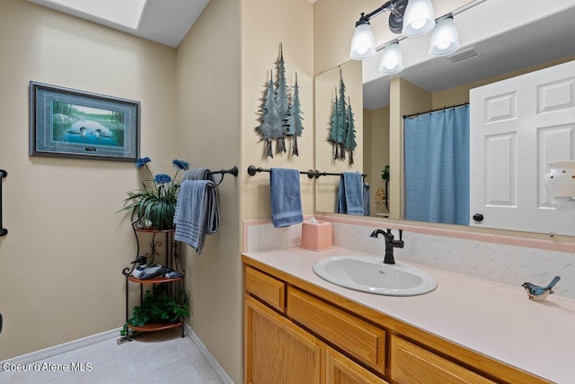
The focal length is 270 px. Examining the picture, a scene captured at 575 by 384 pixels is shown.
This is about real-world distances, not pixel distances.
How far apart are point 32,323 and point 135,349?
70cm

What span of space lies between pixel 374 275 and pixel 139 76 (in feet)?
7.85

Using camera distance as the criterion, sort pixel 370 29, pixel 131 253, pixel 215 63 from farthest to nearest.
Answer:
pixel 131 253, pixel 215 63, pixel 370 29

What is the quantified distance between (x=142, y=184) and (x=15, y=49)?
1.17 meters

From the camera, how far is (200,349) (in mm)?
1981

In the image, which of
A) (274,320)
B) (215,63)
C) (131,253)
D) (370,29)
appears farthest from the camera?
(131,253)

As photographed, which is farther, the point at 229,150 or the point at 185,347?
the point at 185,347

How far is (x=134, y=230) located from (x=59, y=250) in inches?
19.2

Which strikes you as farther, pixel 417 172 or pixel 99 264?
pixel 99 264

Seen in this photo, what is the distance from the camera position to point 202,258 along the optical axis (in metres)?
1.99

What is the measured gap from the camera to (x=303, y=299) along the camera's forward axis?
1106 mm

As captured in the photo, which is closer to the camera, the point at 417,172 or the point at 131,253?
the point at 417,172

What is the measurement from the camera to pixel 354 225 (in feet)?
5.22

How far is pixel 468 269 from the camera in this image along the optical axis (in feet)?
3.61

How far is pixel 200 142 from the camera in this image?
6.55 feet

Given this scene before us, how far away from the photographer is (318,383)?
104 cm

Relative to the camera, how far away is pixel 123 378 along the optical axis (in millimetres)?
1692

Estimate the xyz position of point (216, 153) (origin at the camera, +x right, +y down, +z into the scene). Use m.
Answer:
(-0.48, -0.26, 1.78)

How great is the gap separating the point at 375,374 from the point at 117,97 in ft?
8.24

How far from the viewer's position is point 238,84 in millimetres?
1543

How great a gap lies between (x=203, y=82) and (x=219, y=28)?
39 centimetres

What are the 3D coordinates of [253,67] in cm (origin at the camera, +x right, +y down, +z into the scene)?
(-20, -73, 157)

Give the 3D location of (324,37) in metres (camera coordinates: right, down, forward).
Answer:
(0.25, -1.05, 1.81)
